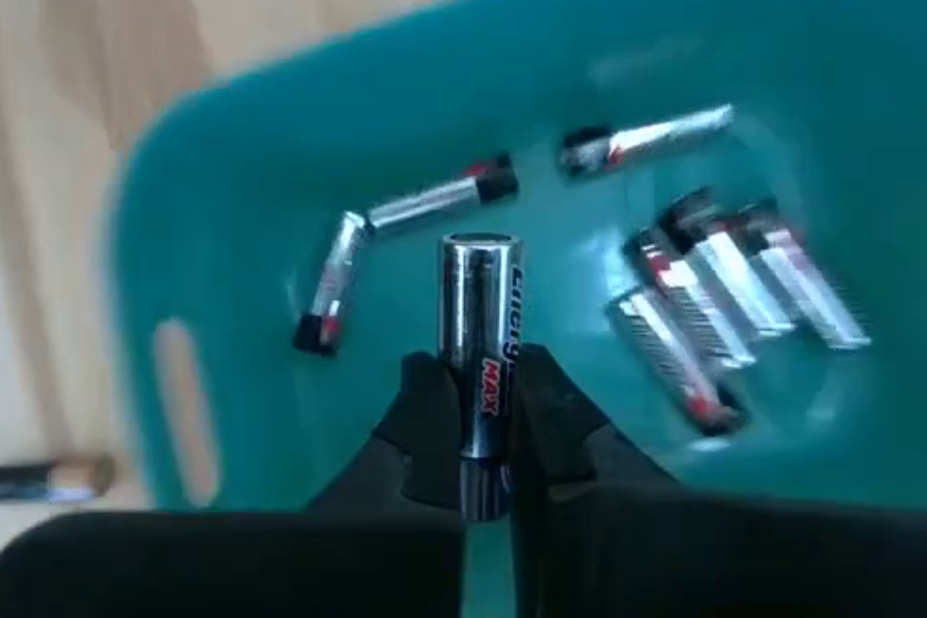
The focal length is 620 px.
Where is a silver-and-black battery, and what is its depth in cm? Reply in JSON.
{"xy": [481, 256], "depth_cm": 9.7}
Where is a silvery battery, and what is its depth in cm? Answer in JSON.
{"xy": [774, 250], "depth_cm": 18.5}
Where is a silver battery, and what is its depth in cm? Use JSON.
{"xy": [640, 312], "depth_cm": 19.5}
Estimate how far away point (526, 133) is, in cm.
20.6
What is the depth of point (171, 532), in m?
0.036
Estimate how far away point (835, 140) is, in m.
0.186
